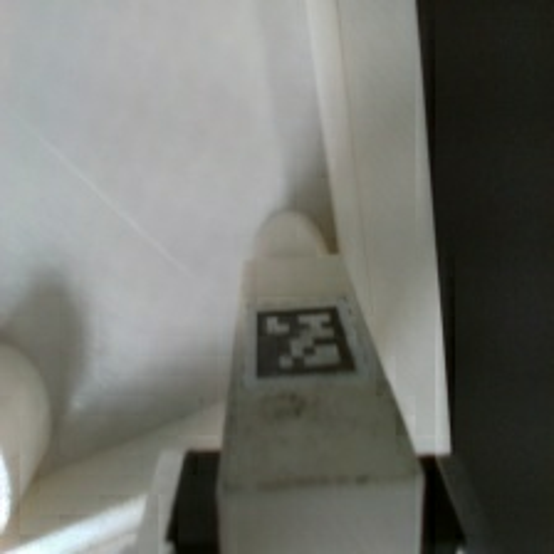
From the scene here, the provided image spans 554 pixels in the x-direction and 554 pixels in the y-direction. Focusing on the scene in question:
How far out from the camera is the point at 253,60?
0.13 meters

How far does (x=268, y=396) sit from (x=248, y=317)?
2.1 centimetres

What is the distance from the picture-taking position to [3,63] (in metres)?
0.13

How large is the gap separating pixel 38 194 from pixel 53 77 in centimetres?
2.4

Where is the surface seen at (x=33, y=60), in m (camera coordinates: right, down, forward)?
(-0.082, -0.040, 0.130)

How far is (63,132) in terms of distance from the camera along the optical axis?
13.4 cm

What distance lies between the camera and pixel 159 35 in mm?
129

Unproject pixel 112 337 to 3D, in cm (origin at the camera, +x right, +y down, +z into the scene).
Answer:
(-6.4, 1.4, 14.8)

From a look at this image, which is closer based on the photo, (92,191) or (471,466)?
(92,191)

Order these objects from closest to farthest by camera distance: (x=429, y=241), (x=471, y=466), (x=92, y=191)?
(x=429, y=241) → (x=92, y=191) → (x=471, y=466)

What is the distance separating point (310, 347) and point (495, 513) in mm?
132

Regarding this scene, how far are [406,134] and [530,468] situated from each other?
4.37 inches

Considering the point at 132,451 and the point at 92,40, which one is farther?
the point at 132,451

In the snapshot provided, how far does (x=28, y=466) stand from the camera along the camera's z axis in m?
0.15

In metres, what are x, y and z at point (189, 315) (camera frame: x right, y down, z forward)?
(-0.035, 0.009, 0.147)

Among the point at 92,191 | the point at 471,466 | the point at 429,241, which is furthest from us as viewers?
the point at 471,466

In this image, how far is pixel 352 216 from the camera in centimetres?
11.6

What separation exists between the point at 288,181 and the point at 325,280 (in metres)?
0.04

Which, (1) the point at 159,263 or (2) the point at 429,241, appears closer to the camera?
(2) the point at 429,241

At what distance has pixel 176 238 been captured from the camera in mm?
142

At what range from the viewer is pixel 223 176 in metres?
0.14

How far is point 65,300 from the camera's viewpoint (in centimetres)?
14.5

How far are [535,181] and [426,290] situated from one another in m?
0.06
